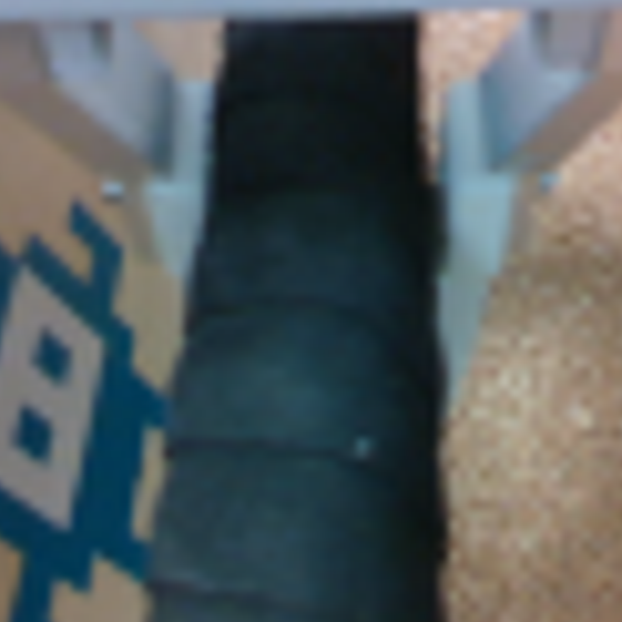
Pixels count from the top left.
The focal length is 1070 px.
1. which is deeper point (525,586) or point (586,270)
Point (586,270).
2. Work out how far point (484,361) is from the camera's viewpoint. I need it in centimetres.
30.5 cm.
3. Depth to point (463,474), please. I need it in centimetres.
28.6 cm.
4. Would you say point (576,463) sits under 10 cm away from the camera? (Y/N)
N.
